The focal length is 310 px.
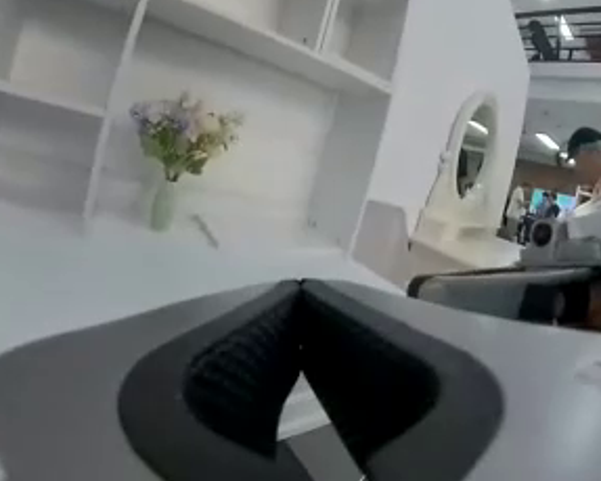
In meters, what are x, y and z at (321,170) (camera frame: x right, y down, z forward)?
(0.073, -0.239, 1.082)

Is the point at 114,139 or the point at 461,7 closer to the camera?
the point at 114,139

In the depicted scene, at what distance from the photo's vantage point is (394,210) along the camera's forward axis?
1.40m

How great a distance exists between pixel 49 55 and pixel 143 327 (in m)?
0.83

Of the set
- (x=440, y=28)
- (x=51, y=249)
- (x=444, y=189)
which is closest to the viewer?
(x=51, y=249)

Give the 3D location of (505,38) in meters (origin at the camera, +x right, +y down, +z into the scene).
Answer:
(1.423, -1.250, 1.597)

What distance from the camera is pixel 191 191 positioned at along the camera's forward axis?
2.856ft

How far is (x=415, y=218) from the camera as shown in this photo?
1553mm

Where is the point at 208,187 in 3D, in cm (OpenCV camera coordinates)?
(-26.7, -14.5, 89.2)

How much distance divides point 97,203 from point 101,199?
1.5 centimetres

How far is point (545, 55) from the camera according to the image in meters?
3.11

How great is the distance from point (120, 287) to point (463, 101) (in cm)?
175.5

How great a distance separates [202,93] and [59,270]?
0.56m

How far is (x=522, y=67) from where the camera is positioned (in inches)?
73.64

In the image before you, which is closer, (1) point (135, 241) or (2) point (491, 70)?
(1) point (135, 241)

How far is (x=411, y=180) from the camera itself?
4.740 ft

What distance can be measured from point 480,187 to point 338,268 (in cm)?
144.9

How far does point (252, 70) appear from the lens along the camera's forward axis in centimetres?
80.8

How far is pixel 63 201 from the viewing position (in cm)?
66.4

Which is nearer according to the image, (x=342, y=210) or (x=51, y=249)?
(x=51, y=249)

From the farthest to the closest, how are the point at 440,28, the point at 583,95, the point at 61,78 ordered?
the point at 583,95, the point at 440,28, the point at 61,78

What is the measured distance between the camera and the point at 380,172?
1.29 metres

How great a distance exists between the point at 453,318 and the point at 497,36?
2.27 m
